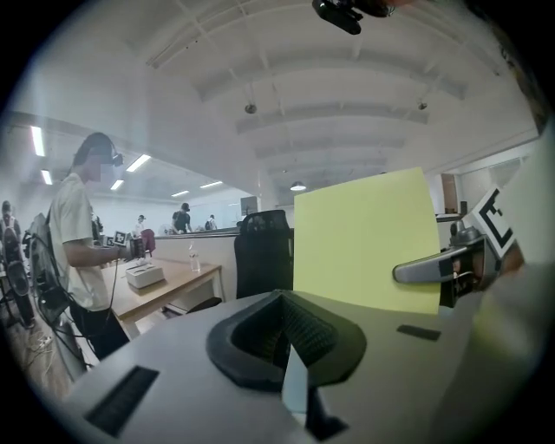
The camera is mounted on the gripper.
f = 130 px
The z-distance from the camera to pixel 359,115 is 92.0 in.
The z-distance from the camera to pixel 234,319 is 2.4 in.
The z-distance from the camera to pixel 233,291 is 39.1 in.
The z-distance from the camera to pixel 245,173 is 154.2 in.
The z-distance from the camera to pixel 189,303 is 44.9 in.
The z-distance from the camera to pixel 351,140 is 131.3 in.
